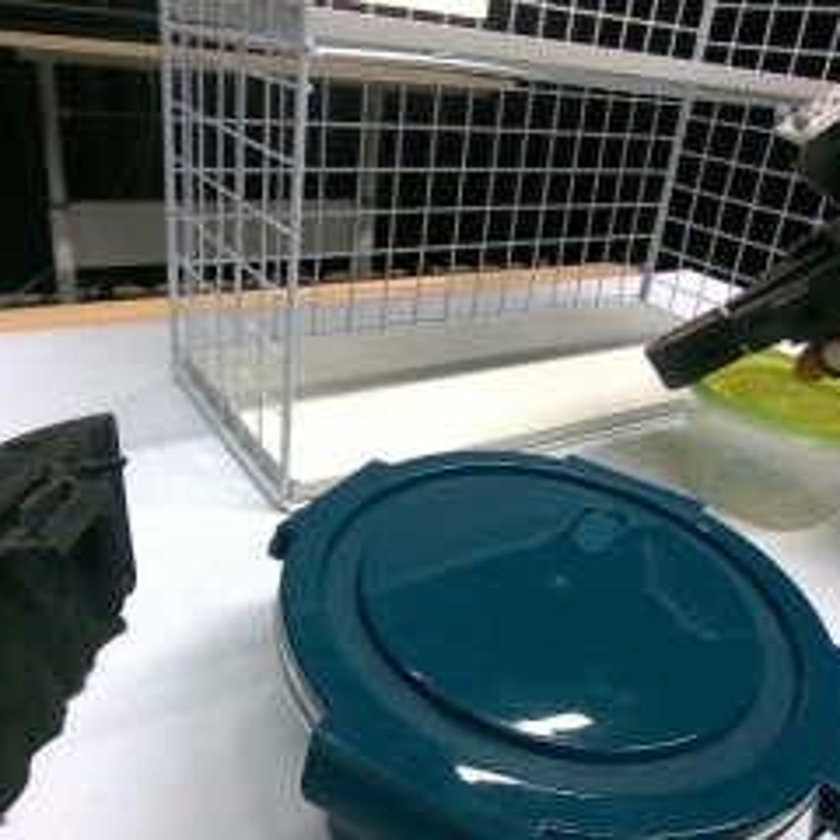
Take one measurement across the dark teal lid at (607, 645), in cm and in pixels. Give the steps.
Real size: about 14.5 cm
Edges: (281, 645), (838, 645)
Size in pixels = 838 - 281 = 557 px
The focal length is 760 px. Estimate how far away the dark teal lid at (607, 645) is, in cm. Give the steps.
Distance = focal length * real size / size in pixels = 760 * 14.5 / 557 = 19.8 cm
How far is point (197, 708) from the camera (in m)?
0.240
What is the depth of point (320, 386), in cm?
42.4
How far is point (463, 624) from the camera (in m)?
0.189
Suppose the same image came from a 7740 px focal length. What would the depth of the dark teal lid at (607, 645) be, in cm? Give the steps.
Distance = focal length * real size / size in pixels = 7740 * 14.5 / 557 = 201.5 cm
